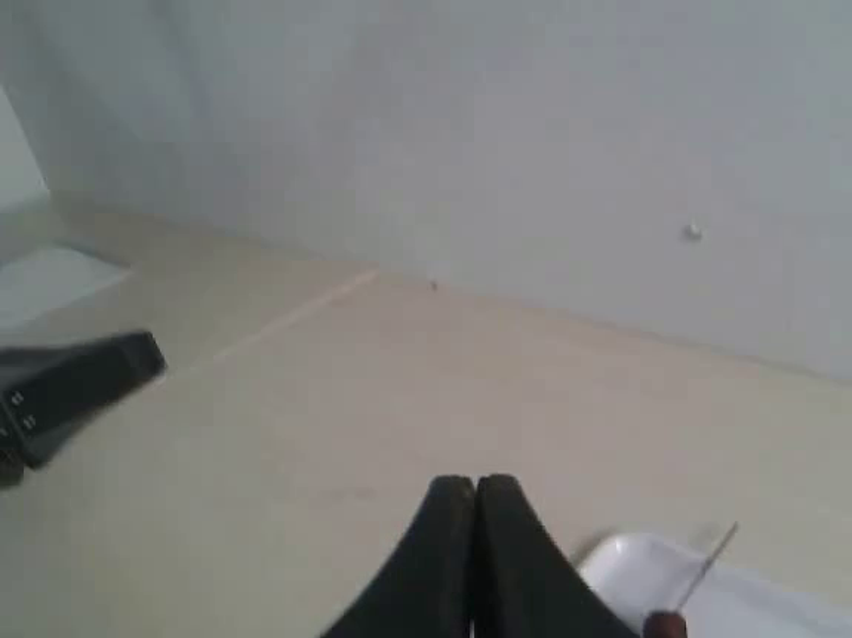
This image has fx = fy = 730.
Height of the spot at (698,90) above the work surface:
251 mm
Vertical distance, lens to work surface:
401 mm
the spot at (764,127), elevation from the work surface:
222 mm
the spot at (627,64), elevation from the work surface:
273 mm
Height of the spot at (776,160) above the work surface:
196 mm
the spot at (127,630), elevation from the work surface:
0 mm
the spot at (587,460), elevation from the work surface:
0 mm
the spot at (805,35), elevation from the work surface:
290 mm
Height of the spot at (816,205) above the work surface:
161 mm
